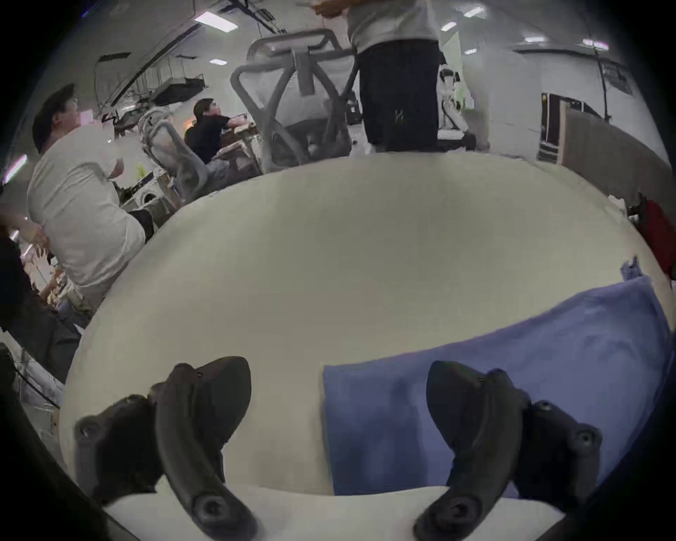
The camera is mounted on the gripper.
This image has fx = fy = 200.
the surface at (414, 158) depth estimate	0.533 metres
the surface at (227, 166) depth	1.099 metres
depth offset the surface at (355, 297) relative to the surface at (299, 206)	-0.190 metres
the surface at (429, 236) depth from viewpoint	0.242 metres
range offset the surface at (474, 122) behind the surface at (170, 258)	1.635 metres
